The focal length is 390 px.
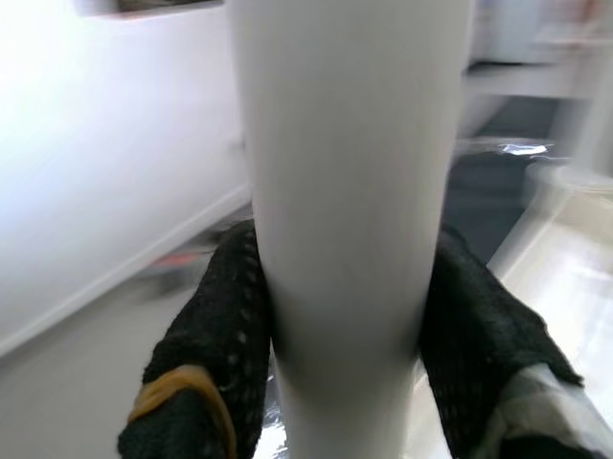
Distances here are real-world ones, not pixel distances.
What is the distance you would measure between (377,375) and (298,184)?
0.04m

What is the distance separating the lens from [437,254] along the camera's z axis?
0.242ft

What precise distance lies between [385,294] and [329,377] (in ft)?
0.07

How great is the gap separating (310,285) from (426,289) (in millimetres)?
22

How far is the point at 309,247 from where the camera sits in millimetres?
62

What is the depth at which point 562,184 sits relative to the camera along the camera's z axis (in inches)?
14.05

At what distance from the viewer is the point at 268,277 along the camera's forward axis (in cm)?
7.0

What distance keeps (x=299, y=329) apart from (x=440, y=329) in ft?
0.08

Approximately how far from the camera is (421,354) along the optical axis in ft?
0.25

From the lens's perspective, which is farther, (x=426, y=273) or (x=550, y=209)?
(x=550, y=209)

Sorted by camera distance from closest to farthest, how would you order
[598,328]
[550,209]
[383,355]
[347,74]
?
[347,74] → [383,355] → [598,328] → [550,209]

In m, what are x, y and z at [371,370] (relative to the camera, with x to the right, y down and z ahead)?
(0.012, 0.028, 0.074)

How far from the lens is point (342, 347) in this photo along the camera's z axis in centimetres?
7.0

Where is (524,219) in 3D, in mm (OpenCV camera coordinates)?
(180, -6, 321)

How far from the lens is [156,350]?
6.0 cm

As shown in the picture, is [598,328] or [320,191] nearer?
[320,191]

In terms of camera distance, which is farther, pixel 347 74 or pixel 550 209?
pixel 550 209

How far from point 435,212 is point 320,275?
2.1 cm

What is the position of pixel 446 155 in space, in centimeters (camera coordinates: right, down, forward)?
(2.2, -1.1, 6.0)

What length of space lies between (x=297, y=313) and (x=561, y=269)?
269 mm

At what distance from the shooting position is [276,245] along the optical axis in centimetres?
6.5

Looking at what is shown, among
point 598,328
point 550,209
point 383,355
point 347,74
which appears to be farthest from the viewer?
point 550,209

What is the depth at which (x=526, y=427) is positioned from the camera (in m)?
0.06
